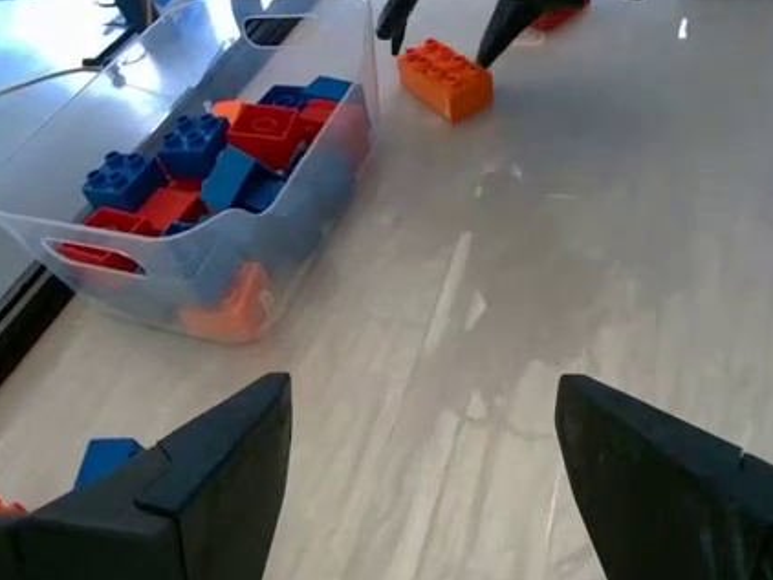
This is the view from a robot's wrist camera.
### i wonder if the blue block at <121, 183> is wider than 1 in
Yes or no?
yes

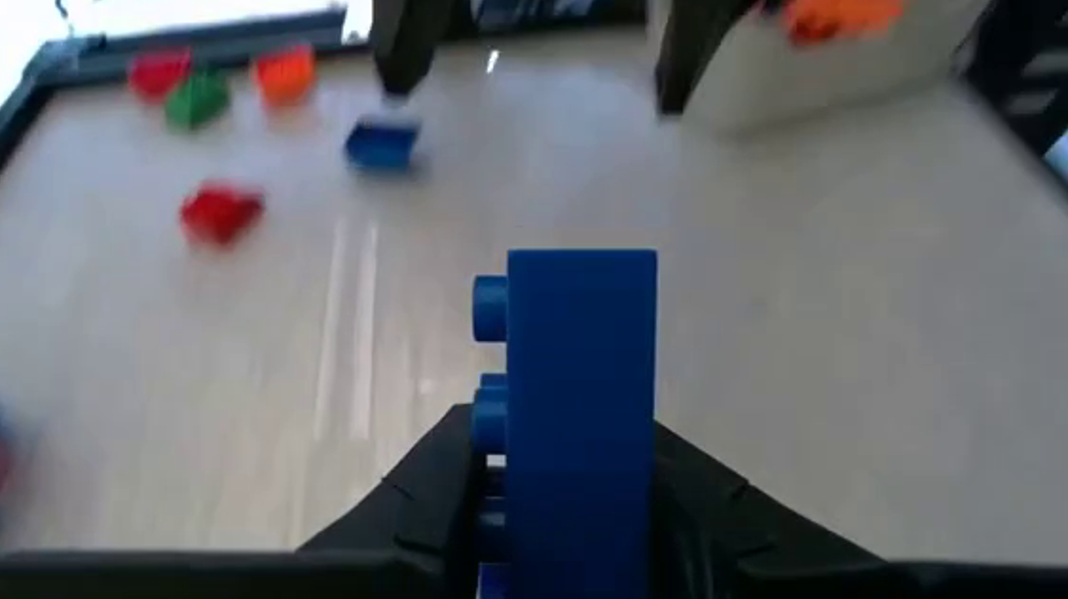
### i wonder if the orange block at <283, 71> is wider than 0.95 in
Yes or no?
yes

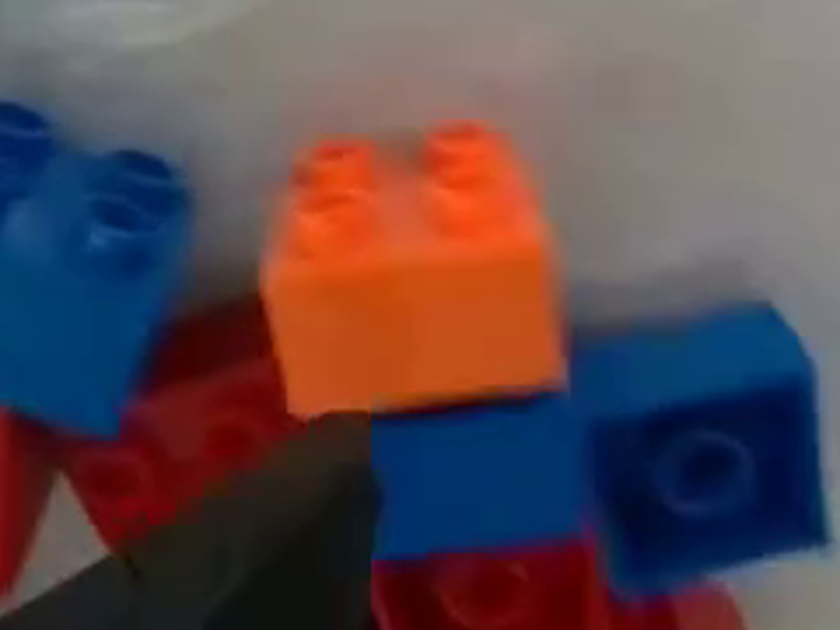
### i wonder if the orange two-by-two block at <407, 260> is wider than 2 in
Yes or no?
no

